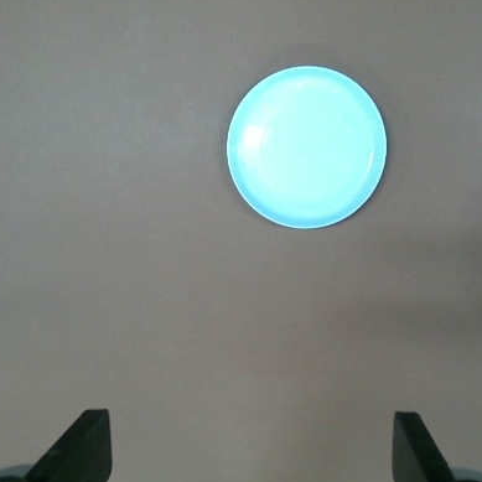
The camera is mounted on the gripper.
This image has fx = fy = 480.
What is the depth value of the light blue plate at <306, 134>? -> Roughly 0.57 m from the viewpoint.
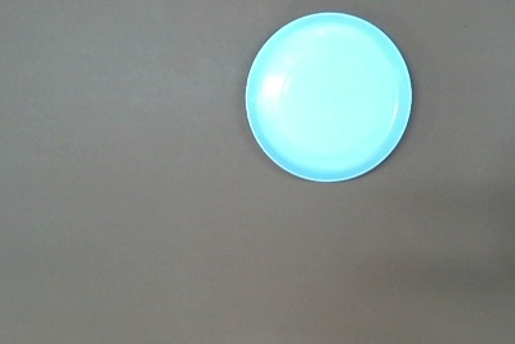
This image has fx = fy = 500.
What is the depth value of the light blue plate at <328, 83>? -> Roughly 0.57 m from the viewpoint.
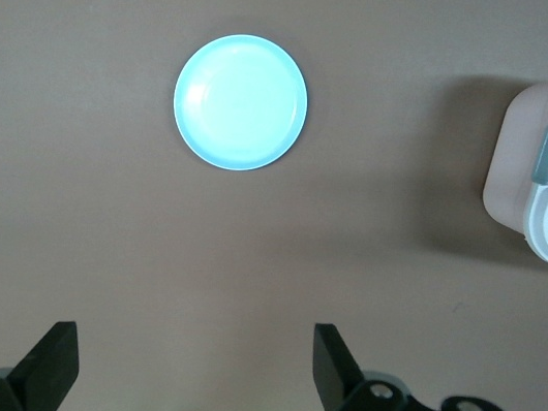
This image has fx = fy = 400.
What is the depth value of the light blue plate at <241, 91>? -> Roughly 0.57 m from the viewpoint.
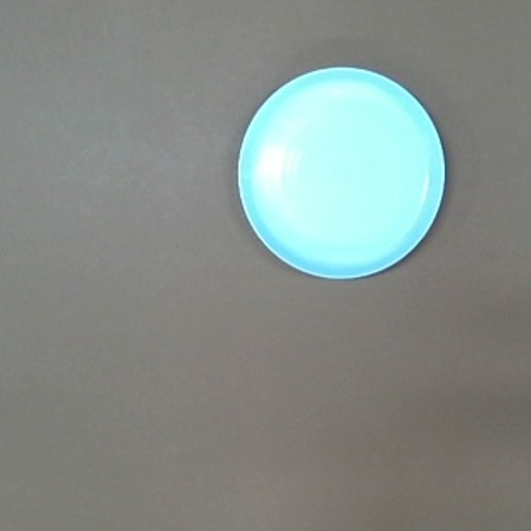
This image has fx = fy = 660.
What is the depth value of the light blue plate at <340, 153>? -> Roughly 0.60 m from the viewpoint.
